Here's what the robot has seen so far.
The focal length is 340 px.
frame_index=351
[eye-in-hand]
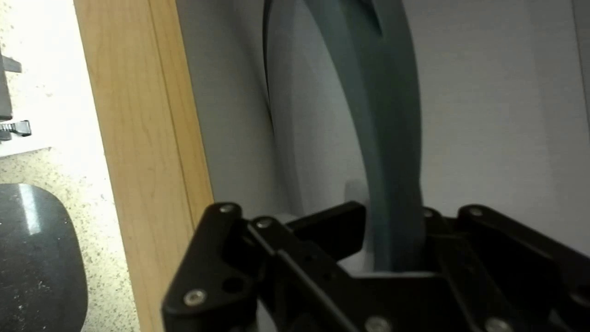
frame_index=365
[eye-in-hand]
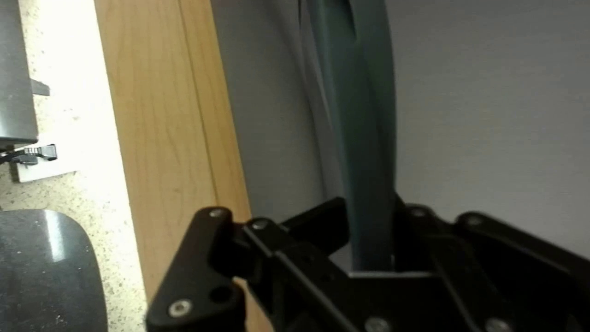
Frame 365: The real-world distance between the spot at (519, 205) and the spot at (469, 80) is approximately 14.6 centimeters.
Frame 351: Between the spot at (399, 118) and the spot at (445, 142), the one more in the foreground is the spot at (399, 118).
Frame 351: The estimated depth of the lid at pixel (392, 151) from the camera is 10.3 centimeters.
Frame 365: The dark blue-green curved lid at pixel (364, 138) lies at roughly 12.5 centimeters from the camera.
